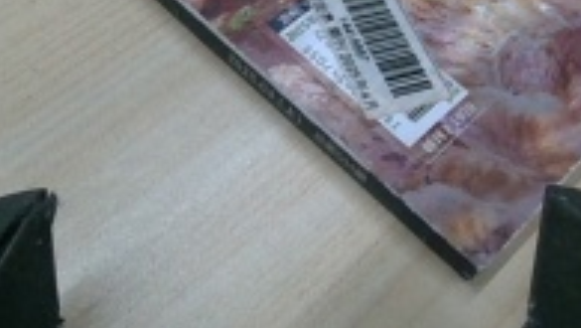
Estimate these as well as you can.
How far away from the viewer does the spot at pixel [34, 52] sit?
About 13.2 centimetres.

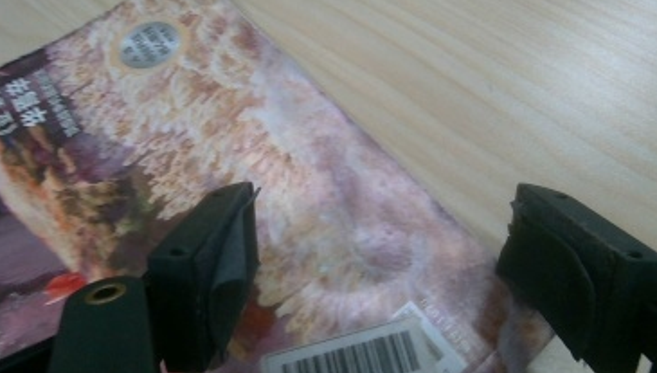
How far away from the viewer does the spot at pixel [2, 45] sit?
About 17.2 centimetres.

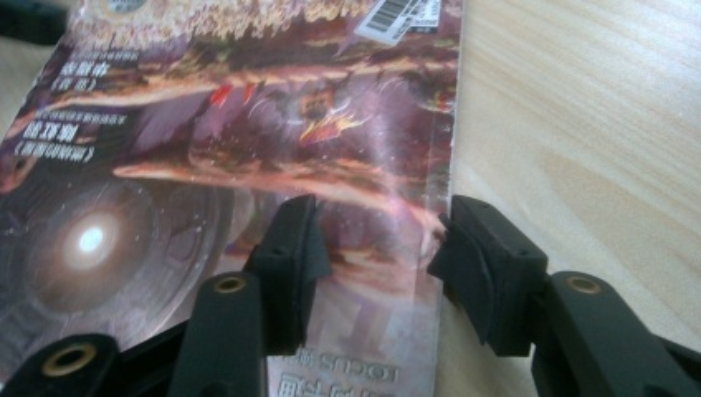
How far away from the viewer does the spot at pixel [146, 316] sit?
About 10.3 centimetres.

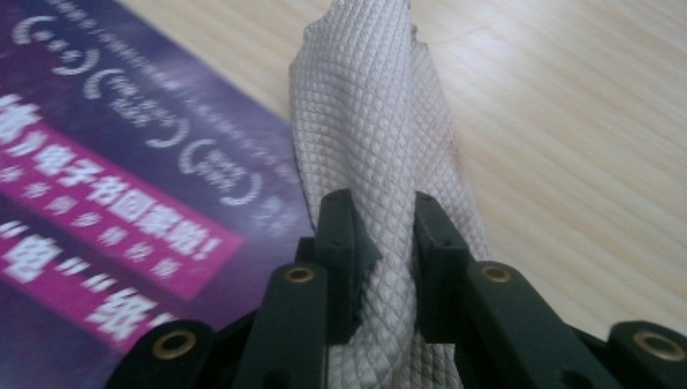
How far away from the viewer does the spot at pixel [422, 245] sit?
About 7.7 centimetres.

